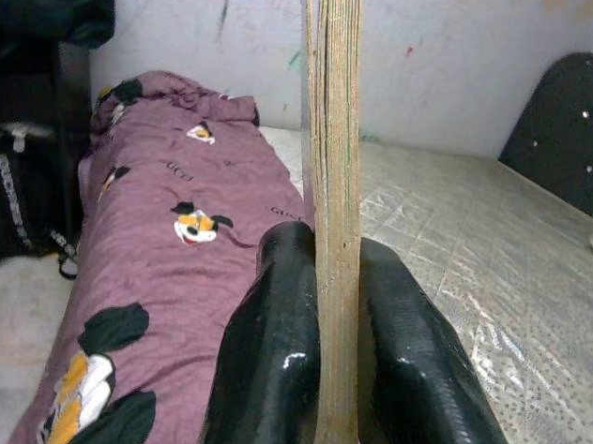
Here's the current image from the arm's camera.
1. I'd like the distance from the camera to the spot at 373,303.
2.6 inches or so.
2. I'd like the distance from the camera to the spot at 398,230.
39.7 inches or so.
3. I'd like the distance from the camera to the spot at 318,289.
2.9 inches or so.
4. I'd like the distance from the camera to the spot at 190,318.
22.4 inches or so.
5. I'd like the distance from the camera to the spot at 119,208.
30.5 inches or so.
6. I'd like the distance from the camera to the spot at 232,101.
52.1 inches or so.
